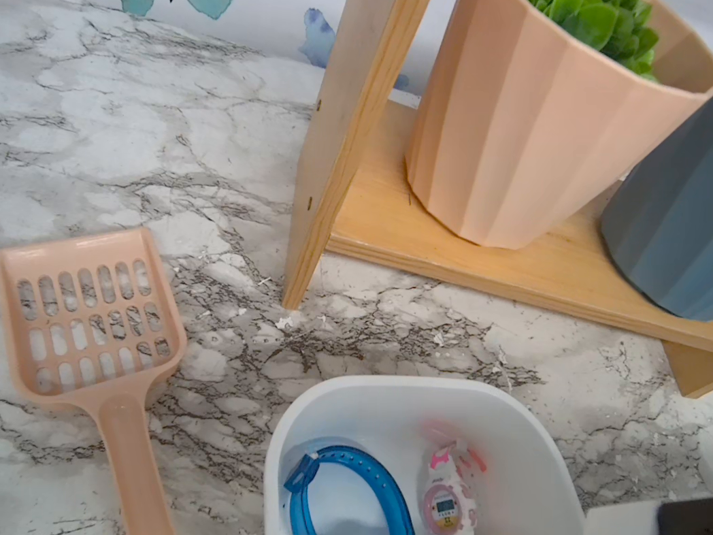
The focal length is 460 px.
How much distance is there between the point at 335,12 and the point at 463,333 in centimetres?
33.8

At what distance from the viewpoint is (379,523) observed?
0.831 feet

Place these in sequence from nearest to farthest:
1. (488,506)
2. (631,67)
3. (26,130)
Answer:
(631,67) → (488,506) → (26,130)

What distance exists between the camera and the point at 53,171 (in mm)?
318

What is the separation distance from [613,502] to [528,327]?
134 millimetres

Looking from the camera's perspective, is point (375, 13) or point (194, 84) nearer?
point (375, 13)

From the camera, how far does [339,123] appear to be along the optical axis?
0.243 meters

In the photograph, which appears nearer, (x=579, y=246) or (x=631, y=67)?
(x=631, y=67)

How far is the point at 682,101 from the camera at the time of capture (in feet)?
0.715

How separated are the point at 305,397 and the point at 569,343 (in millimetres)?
276

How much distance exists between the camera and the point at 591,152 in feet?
0.776

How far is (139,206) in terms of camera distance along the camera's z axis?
32.6cm

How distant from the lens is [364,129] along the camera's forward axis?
219mm

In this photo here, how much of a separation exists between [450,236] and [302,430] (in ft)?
0.493

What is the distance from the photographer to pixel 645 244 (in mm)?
324

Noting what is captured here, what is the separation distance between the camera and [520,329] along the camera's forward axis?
15.38 inches

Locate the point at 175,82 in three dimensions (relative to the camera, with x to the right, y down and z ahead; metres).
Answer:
(-0.165, -0.154, 0.418)

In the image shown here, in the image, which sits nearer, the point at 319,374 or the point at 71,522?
the point at 71,522

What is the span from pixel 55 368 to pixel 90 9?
350 millimetres

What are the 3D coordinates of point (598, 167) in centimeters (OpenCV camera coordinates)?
(12.0, -4.5, 24.5)

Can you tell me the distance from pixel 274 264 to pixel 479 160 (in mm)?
159

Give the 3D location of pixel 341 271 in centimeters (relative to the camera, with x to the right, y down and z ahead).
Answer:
(-1.2, 0.5, 35.9)

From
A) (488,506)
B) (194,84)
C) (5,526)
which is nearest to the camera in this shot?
(5,526)
